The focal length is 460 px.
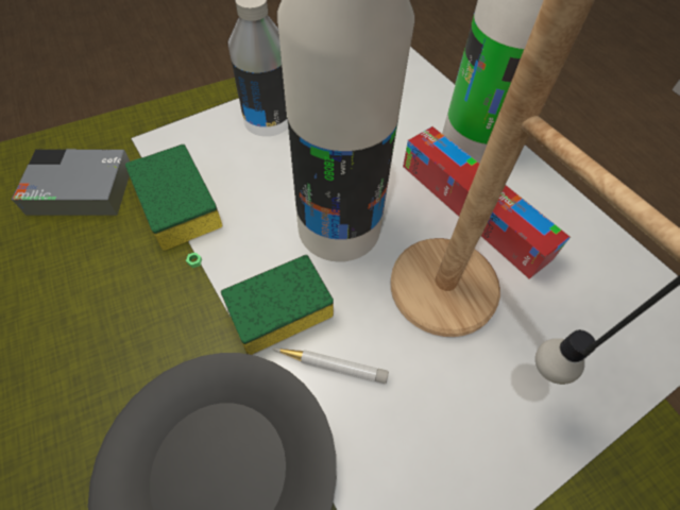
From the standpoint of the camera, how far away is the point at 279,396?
385mm

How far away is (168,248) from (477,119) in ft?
1.140

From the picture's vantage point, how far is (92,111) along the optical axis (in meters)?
1.474

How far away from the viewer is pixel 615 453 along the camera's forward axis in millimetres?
377

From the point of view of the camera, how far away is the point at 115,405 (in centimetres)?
39.0

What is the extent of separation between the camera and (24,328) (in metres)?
0.425

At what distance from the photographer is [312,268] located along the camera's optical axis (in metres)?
0.426

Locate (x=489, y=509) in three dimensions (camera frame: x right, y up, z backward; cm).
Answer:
(11.4, -19.4, -35.4)

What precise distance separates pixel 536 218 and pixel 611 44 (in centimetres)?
169.4

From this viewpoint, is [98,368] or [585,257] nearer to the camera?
[98,368]

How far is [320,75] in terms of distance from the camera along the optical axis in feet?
0.950

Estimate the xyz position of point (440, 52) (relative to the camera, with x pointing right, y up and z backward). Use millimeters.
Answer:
(364, 733, -1678)

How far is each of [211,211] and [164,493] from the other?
250 millimetres

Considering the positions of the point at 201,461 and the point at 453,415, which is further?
the point at 453,415

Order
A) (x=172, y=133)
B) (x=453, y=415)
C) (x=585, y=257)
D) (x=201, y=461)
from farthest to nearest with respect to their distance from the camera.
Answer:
1. (x=172, y=133)
2. (x=585, y=257)
3. (x=453, y=415)
4. (x=201, y=461)

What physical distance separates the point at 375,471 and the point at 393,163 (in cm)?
33.4

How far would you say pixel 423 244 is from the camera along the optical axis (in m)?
0.467

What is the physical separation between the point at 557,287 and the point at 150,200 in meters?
0.414

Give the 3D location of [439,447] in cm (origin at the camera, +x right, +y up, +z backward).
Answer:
(8.1, -15.7, -37.7)

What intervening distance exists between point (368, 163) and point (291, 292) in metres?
0.135

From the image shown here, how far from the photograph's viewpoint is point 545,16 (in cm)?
22.0

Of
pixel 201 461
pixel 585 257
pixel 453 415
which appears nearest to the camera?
pixel 201 461
